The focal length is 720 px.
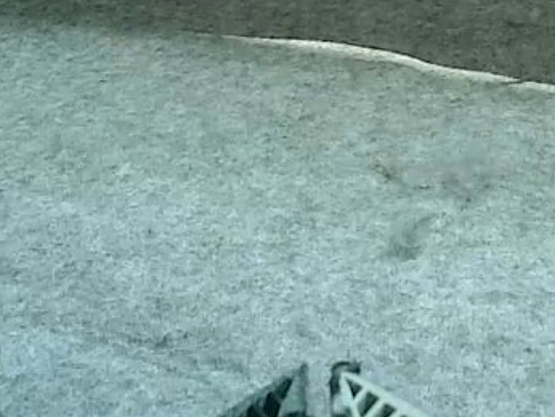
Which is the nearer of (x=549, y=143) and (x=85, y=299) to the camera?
(x=85, y=299)

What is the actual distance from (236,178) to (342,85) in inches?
3.24

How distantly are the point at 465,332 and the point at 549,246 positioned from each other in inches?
2.16

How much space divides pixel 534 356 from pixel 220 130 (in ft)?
0.563

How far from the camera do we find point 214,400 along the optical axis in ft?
0.732

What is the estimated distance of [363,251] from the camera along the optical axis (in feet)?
0.879

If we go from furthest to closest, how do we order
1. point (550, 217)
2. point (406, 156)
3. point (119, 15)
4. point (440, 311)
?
point (119, 15) → point (406, 156) → point (550, 217) → point (440, 311)

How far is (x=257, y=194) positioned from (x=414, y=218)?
6.4 centimetres

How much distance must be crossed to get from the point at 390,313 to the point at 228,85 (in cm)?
15.9

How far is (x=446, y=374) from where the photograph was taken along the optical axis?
0.733 feet

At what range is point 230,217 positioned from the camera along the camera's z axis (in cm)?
28.6

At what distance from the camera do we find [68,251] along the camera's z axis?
0.910 feet

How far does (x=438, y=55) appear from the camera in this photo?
0.369 metres

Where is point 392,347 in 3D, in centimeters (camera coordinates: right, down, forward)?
(3.8, 4.6, 23.3)

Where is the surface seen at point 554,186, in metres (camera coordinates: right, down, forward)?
(0.113, -0.009, 0.289)

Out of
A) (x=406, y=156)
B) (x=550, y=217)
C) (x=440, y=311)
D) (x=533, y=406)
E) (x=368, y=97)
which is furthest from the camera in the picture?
(x=368, y=97)

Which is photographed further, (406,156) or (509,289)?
(406,156)

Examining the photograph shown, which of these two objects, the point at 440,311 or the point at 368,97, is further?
the point at 368,97

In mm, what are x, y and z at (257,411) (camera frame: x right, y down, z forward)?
(-4, 35, 123)

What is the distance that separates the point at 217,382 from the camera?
228 millimetres

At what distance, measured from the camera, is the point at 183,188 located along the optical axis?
30.1cm

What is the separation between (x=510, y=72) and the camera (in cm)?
35.4

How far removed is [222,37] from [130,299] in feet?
0.592
